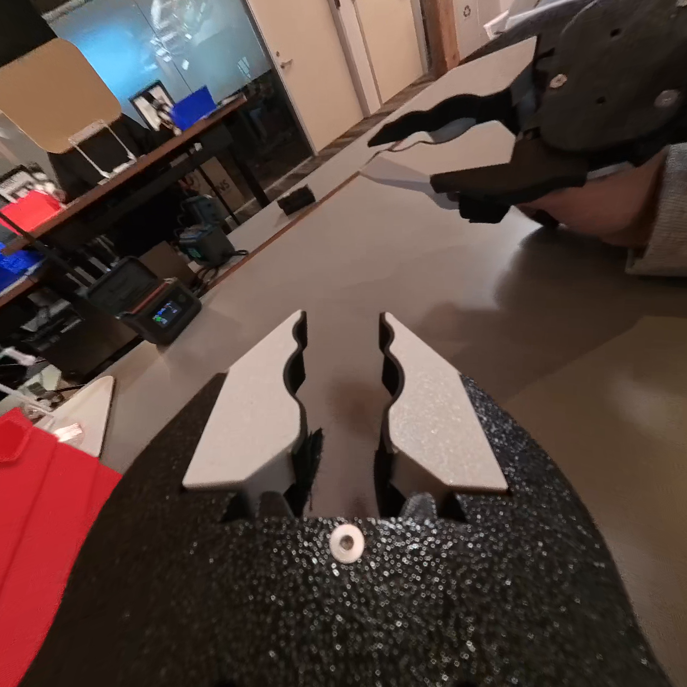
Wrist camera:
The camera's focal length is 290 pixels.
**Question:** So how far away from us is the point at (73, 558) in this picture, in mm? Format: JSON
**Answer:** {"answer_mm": 137}

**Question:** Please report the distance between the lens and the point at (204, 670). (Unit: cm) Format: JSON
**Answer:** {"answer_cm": 3.7}

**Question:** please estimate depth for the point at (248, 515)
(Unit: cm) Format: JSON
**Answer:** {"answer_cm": 6.7}

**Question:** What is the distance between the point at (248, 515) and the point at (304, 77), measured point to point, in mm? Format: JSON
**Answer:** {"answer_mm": 4587}

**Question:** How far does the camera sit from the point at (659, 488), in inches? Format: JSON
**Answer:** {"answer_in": 4.4}

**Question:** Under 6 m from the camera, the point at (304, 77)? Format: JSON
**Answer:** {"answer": true}

